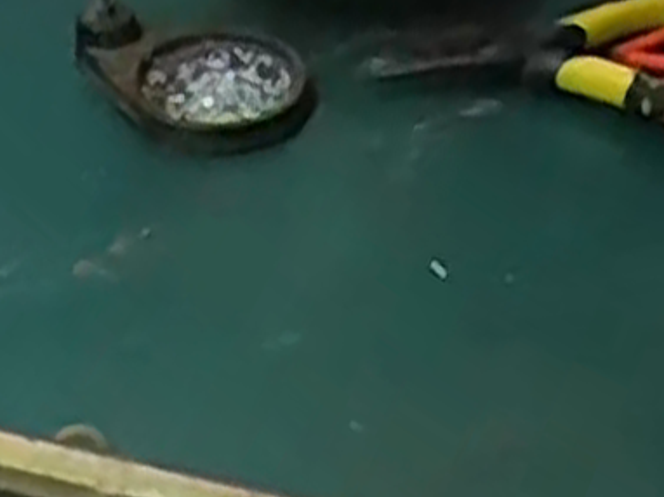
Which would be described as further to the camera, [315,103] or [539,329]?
[315,103]

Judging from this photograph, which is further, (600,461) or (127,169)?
(127,169)

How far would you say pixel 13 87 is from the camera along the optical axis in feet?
1.659

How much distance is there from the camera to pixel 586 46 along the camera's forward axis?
49.8 cm

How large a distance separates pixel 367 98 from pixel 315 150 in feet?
0.122

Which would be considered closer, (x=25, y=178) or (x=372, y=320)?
(x=372, y=320)

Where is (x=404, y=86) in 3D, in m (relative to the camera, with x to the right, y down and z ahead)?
(0.027, -0.060, 0.501)

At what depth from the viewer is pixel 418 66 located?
507 mm

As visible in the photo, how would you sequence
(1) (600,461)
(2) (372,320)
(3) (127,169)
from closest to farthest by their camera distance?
(1) (600,461)
(2) (372,320)
(3) (127,169)

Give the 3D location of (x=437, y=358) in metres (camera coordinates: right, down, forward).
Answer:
(0.032, 0.034, 0.412)

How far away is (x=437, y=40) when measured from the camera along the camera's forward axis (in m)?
0.514

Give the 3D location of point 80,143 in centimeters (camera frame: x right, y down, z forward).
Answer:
(-8.8, -3.7, 48.1)

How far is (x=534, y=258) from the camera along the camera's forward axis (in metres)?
0.430

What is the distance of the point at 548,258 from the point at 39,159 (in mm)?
181

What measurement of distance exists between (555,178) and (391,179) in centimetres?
5.6

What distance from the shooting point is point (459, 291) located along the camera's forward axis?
1.402 ft

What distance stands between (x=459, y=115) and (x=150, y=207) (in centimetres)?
11.4

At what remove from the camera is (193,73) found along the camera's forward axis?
1.642 ft

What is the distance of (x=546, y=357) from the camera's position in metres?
0.409

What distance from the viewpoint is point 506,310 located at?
0.422 metres

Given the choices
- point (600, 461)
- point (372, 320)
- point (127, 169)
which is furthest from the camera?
point (127, 169)

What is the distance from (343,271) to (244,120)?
0.084m

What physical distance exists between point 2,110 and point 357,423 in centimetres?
19.2
